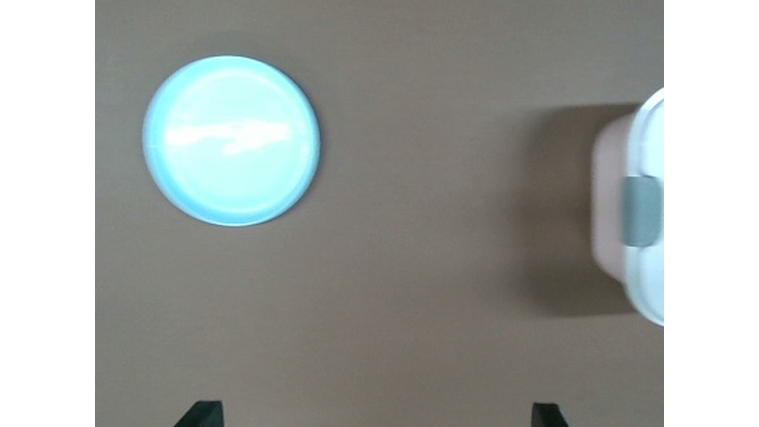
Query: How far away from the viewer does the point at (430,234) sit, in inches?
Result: 24.5 inches
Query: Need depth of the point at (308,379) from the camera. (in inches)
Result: 25.1 inches
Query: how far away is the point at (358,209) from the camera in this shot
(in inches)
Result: 24.3 inches
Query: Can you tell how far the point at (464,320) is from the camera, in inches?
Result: 25.0 inches
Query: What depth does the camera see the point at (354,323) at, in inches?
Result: 24.8 inches
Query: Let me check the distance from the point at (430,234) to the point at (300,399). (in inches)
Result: 10.2 inches
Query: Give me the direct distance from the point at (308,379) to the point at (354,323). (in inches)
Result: 3.5 inches
